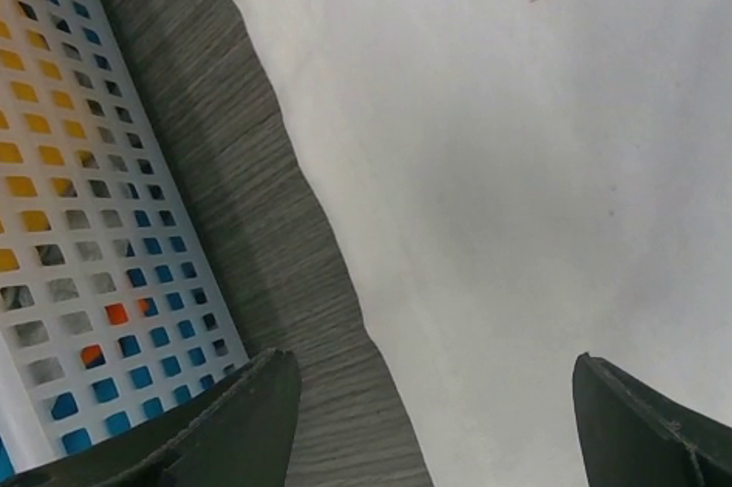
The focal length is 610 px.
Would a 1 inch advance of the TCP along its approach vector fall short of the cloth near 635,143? yes
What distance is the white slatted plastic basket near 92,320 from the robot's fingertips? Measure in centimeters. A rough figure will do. 11 centimeters in a straight line.
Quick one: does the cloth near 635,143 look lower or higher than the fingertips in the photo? The cloth near 635,143 is higher in the photo.
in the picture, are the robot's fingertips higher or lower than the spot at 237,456 In the picture, the robot's fingertips appear higher than the spot at 237,456.
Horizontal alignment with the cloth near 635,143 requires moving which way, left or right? Right, no doubt.
